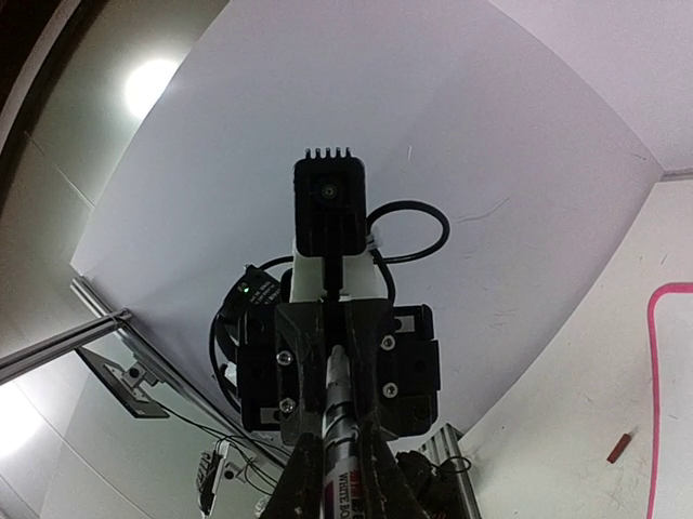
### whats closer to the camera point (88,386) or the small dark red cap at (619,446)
The small dark red cap at (619,446) is in front.

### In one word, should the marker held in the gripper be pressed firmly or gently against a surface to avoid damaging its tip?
Gently

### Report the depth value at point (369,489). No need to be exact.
Roughly 68 millimeters.

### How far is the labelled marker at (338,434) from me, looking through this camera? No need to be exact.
Depth: 88 millimeters.

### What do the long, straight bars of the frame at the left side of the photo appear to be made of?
The long, straight bars appear to be made of metal.

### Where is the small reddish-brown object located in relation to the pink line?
The small reddish-brown object lies on the white surface, to the left of the pink line.

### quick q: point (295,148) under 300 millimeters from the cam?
No.

